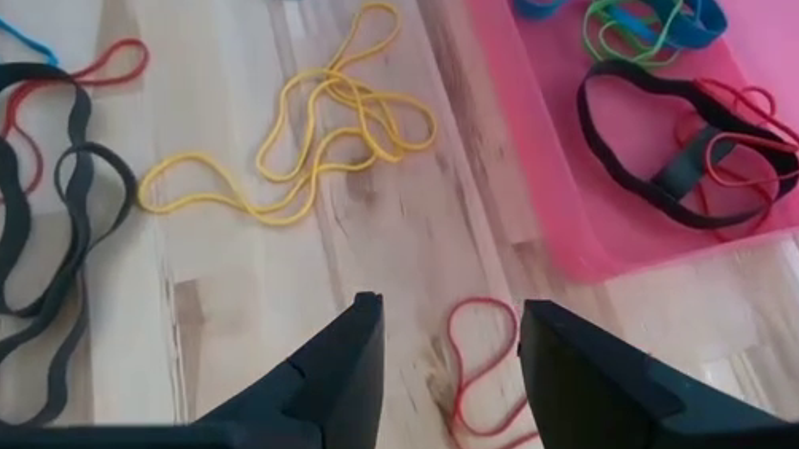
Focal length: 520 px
**Question:** The gripper should point straight at the translucent pink bin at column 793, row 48. How far must it move in each in-plane direction, in cm? Roughly is fine.
**Answer:** right: 23cm and up: 5cm

**Question:** How far should I advance the hand so its fingertips are level with the translucent pink bin, in cm? Roughly is fine.
**Answer:** 24cm

